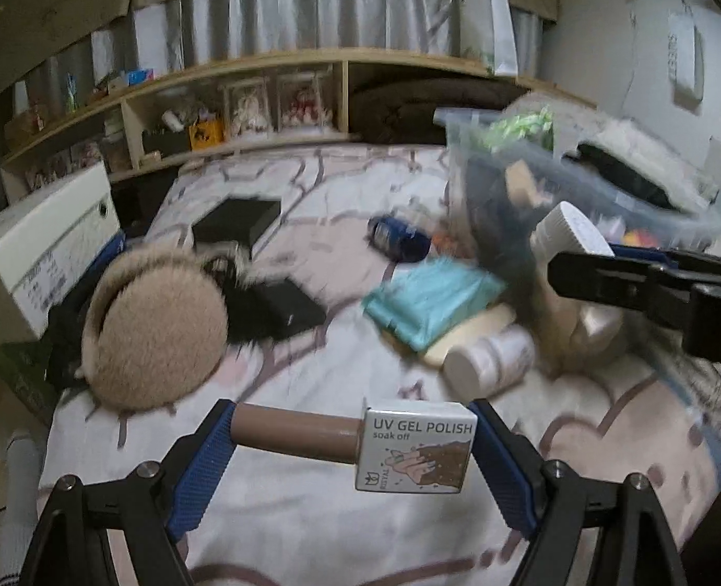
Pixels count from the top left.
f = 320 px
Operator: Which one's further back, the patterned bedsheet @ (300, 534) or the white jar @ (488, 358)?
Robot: the white jar
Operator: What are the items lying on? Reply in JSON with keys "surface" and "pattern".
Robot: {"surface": "bed", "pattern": "brown and pink line drawings on white"}
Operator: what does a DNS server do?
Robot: It translates domain names into IP addresses so computers can find each other on a network.
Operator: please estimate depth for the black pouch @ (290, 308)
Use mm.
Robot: 313 mm
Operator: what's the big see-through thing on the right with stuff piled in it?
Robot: a clear plastic storage bin
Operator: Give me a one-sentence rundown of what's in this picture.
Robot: A gripper with blue pads holds a bottle of UV gel polish above a bed scattered with boxes, bottles, a teal packet and a clear plastic bin.
